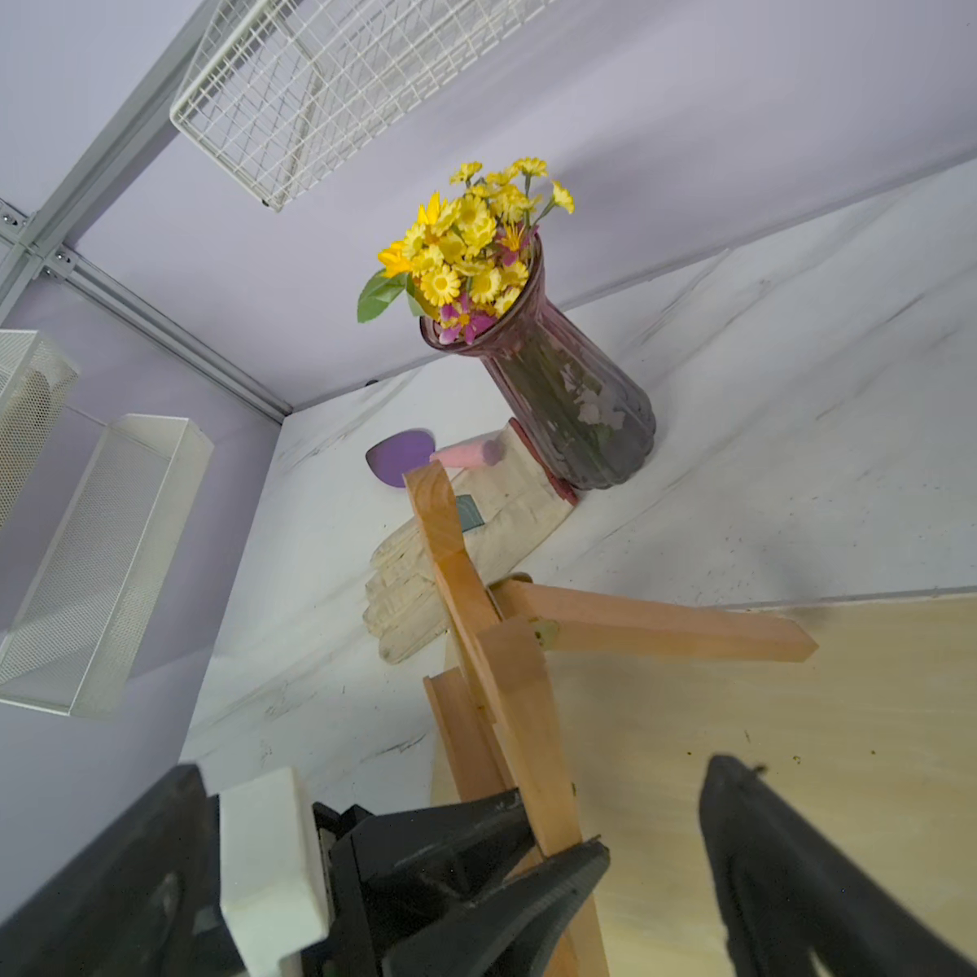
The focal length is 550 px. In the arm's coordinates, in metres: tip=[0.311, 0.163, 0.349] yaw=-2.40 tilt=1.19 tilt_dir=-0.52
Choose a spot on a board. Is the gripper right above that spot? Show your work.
Board: pixel (942, 761)
Going straight down, the gripper lands at: (802, 867)
Offset right in the picture ≈ 0.082 m
Offset up in the picture ≈ 0.042 m
Picture right, in the arm's axes = (cos(yaw), sin(yaw)) = (cos(-2.40), sin(-2.40)) = (-0.737, -0.675)
Picture up, in the arm's axes = (-sin(yaw), cos(yaw)) = (0.675, -0.737)
Move = offset right · picture right + offset up · picture up = 0.082 · (-0.737, -0.675) + 0.042 · (0.675, -0.737) = (-0.032, -0.086) m
Target = tip + move = (0.311, 0.163) + (-0.032, -0.086) = (0.279, 0.077) m
Length of the move = √((-0.032)² + (-0.086)²) = 0.092 m
Lined up (within 0.02 m)? 0.092 ≥ 0.02, so no
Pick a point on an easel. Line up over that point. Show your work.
Easel: pixel (511, 694)
Going straight down, the gripper lands at: (802, 867)
Offset right in the picture ≈ -0.012 m
Offset up in the picture ≈ 0.026 m
Picture right, in the arm's axes = (cos(yaw), sin(yaw)) = (cos(-2.40), sin(-2.40)) = (-0.737, -0.675)
Picture up, in the arm's axes = (-sin(yaw), cos(yaw)) = (0.675, -0.737)
Move = offset right · picture right + offset up · picture up = -0.012 · (-0.737, -0.675) + 0.026 · (0.675, -0.737) = (0.026, -0.011) m
Target = tip + move = (0.311, 0.163) + (0.026, -0.011) = (0.337, 0.152) m
Length of the move = √(0.026² + (-0.011)²) = 0.028 m
Lined up before moving (within 0.02 m)? 0.028 ≥ 0.02, so no
